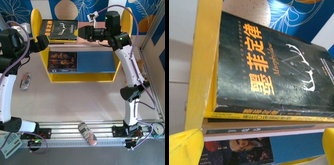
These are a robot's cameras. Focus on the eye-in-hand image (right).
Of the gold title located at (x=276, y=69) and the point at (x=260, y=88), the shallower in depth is the point at (x=260, y=88).
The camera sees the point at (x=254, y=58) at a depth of seventeen centimetres.
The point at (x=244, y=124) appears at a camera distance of fourteen centimetres.
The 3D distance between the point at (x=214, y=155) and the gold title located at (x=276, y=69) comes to twenty-seven centimetres.
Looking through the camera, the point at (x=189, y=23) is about forty-four centimetres away.
